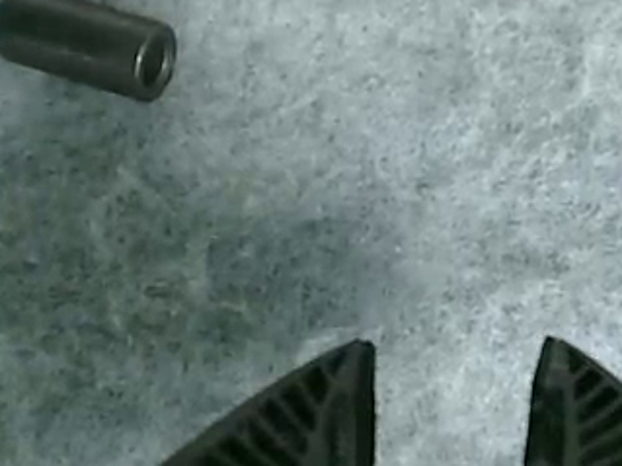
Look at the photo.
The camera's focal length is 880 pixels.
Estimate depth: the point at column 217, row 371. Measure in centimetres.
About 18.9 centimetres.

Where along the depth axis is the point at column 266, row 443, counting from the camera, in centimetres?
About 10.9 centimetres.

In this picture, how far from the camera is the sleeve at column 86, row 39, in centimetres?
About 19.6 centimetres.

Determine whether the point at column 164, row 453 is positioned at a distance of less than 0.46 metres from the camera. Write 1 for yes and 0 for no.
1

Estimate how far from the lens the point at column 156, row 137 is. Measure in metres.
Depth: 0.202 metres.

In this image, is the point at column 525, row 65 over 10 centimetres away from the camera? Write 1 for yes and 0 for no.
1

